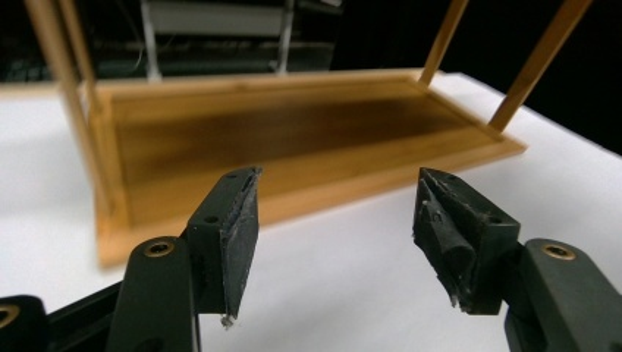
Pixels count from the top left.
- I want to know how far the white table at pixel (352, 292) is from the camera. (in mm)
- Somewhere near 211 millimetres.
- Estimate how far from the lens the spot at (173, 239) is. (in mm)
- Looks like 71 millimetres.
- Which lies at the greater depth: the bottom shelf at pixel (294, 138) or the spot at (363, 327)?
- The bottom shelf at pixel (294, 138) sits farther back.
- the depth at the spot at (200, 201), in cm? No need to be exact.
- The camera is 24 centimetres from the spot at (200, 201).
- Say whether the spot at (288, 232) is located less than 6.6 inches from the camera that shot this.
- No
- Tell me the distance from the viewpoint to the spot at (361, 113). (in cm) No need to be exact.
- I'd say 40 centimetres.
